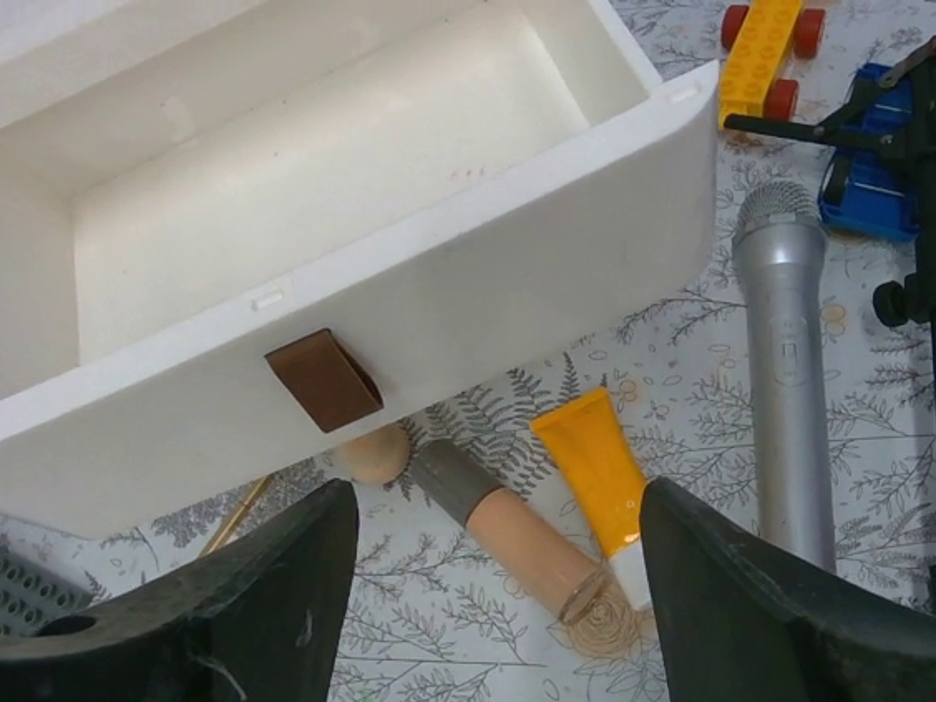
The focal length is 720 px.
Can you tell if your hand is to the left of the white drawer box at (414, 175)?
no
If the robot picked up the white drawer box at (414, 175), which horizontal direction would it need to carry it to reach the dark-capped beige tube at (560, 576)?
right
If the gripper moves 5.2 centimetres straight forward, do its fingertips undershoot the position level with the dark-capped beige tube?
yes
